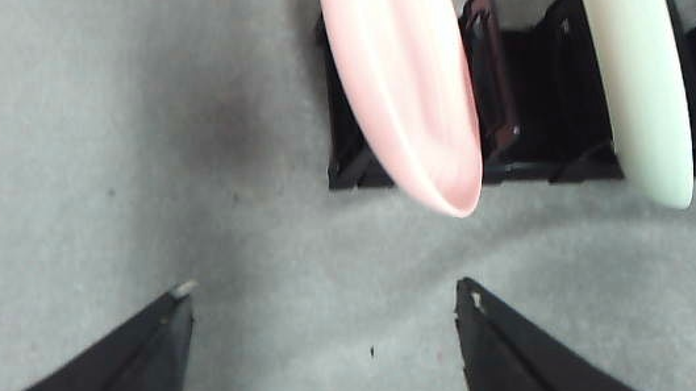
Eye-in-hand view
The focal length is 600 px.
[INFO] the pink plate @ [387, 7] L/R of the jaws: Right.
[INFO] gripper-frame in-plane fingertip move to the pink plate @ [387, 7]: Right 1.4 in and up 1.2 in.
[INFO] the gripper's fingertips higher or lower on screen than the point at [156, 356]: Higher.
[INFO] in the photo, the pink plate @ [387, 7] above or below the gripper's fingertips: Above.
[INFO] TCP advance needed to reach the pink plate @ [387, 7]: 10.1 in.
